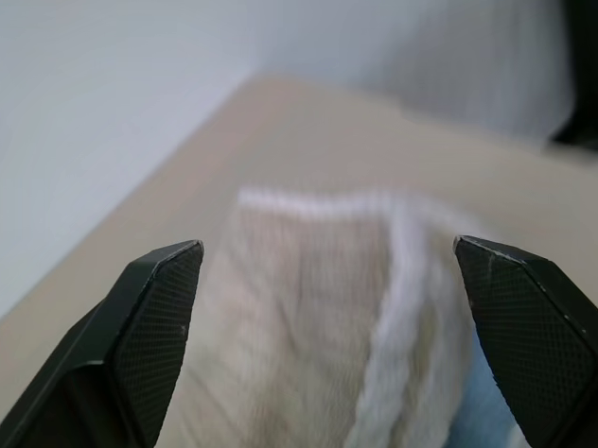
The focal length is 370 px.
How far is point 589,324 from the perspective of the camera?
0.201 feet

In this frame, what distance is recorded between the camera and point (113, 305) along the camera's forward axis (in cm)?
6.4

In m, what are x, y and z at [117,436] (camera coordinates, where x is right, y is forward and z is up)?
(-0.030, 0.061, -0.035)

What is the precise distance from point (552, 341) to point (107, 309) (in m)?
0.078

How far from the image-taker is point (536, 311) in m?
0.070

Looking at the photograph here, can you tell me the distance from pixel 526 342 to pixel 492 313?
0.48 inches

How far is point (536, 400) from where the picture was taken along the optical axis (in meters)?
0.070

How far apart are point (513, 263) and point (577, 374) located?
0.076ft

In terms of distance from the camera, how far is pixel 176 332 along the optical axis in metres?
0.081

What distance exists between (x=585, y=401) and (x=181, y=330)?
0.078 metres

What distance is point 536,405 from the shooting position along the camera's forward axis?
0.071 metres

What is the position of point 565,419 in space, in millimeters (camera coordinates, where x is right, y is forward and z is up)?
(45, 64, -33)

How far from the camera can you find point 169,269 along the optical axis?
77 mm

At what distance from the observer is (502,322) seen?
0.265 feet

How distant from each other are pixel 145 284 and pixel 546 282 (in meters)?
0.075

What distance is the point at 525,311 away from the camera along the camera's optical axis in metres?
0.073

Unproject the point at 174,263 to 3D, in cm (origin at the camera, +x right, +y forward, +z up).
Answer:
(-2.7, 8.1, -0.9)
